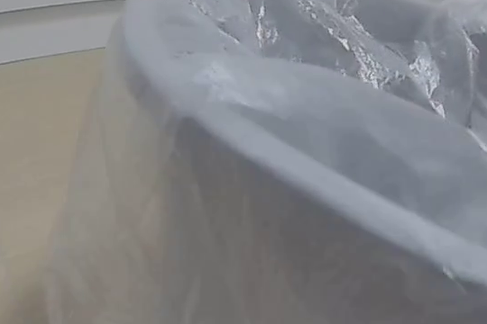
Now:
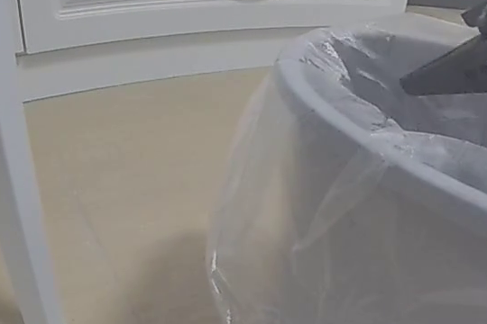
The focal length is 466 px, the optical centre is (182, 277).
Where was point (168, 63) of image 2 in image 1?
[95, 32]
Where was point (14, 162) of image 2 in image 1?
out of view
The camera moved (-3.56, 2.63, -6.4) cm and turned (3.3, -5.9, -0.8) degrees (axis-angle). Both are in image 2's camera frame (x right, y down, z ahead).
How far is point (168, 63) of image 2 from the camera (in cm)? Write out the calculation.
In image 1: (95, 32)
Lens distortion: too large to triangulate
Estimated depth ≈ 78.1 cm
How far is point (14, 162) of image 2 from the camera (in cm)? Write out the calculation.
In image 1: out of view, so can't triangulate
Estimated depth ≈ 26.1 cm
